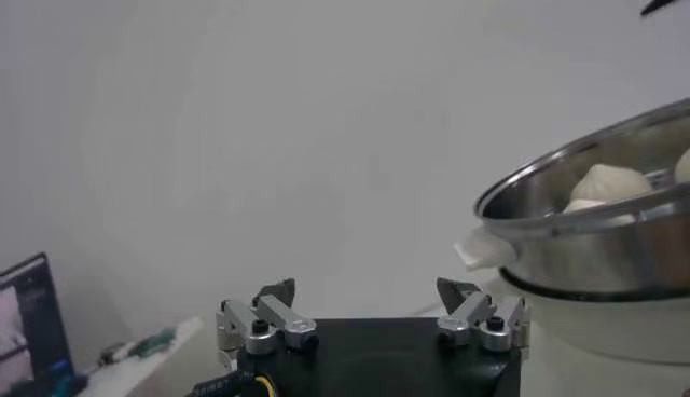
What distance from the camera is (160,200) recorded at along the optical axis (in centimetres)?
73.8

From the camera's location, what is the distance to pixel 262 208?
72.4 cm

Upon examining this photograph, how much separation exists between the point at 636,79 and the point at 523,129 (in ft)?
0.714

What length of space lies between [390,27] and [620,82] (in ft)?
1.432

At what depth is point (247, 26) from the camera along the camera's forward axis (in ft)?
2.263

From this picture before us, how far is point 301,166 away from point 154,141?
31.1cm

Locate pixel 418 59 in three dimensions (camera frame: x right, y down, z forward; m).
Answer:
(0.134, -0.270, 0.673)

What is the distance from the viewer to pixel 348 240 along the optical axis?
0.718m

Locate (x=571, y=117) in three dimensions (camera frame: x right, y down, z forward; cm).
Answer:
(42.0, -15.9, 65.9)

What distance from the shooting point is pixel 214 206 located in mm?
731

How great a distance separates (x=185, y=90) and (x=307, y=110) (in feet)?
0.829

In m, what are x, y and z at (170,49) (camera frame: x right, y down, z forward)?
(-0.356, -0.306, 0.705)

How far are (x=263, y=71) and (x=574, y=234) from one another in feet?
2.033

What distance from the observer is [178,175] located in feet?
2.397

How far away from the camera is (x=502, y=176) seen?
67.8 centimetres

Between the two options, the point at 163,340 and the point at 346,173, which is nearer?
the point at 163,340

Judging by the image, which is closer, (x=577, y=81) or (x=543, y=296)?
(x=543, y=296)

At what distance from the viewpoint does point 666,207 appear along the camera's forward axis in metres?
0.213

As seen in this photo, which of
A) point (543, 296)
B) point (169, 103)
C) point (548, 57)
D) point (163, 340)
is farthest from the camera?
point (169, 103)

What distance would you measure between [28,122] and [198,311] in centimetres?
53.8

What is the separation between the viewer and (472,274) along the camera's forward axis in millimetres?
709

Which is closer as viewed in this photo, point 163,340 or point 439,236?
point 163,340

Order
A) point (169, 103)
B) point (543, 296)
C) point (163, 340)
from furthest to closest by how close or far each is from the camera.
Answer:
point (169, 103), point (163, 340), point (543, 296)
